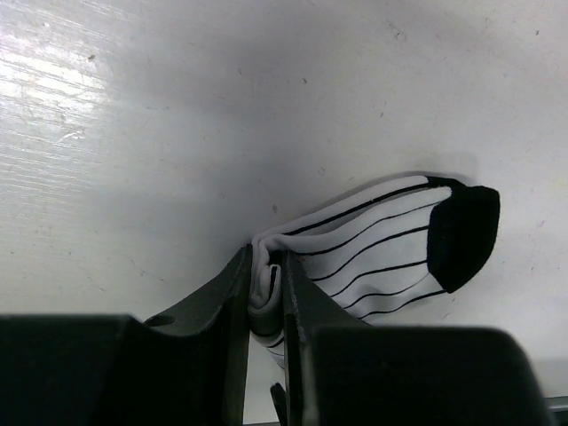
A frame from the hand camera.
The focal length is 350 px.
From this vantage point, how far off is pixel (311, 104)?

It's roughly 12.4 centimetres from the lens.

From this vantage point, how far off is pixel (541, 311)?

It's roughly 25.4 centimetres from the lens.

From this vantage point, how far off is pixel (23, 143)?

It's roughly 10.7 centimetres from the lens.

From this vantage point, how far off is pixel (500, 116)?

It's roughly 14.8 centimetres from the lens.

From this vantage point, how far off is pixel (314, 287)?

It's roughly 10.0 centimetres from the lens.

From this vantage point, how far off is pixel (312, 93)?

It's roughly 12.2 centimetres from the lens.

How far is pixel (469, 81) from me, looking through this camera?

13.5 centimetres or so.

